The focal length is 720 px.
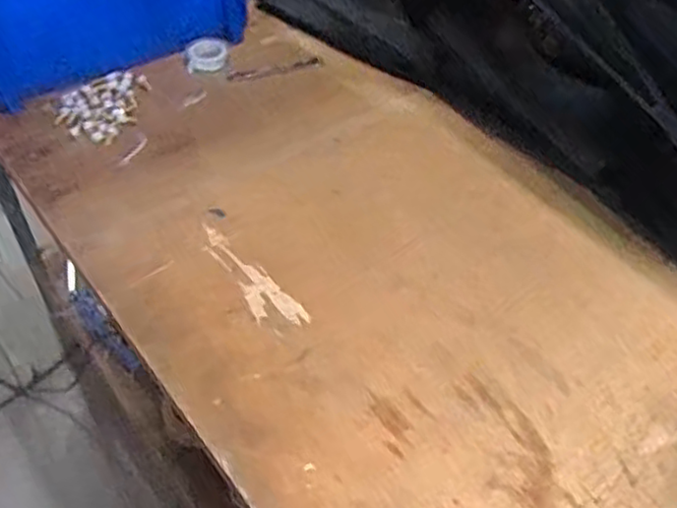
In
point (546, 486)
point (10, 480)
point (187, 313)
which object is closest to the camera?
point (546, 486)

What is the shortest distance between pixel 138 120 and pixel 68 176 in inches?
4.20

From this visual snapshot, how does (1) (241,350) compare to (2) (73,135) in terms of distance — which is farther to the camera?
(2) (73,135)

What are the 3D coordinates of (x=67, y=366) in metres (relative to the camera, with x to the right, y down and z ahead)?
(-0.552, 0.229, 1.456)

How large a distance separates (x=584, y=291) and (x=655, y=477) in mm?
209

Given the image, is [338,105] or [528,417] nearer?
[528,417]

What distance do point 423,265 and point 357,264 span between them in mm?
71

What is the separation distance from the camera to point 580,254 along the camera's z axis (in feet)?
2.63

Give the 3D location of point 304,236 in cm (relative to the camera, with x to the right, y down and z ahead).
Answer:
(-3.8, -1.9, 80.7)

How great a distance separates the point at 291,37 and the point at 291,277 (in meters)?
0.42

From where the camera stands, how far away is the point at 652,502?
0.60 meters

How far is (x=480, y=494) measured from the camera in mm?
601

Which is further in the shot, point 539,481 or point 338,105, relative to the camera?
point 338,105

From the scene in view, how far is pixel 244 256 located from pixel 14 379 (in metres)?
0.98

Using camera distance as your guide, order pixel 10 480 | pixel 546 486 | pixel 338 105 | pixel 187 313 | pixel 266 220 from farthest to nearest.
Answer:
pixel 10 480
pixel 338 105
pixel 266 220
pixel 187 313
pixel 546 486

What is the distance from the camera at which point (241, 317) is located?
2.313ft

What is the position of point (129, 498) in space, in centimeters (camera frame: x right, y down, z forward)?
(-39.7, 46.4, 135.8)

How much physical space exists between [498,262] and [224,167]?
0.34m

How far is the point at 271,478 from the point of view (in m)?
0.60

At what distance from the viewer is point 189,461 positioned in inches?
52.01

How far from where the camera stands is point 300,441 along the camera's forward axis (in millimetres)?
623

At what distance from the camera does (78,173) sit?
2.778 ft

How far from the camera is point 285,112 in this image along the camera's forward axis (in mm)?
930
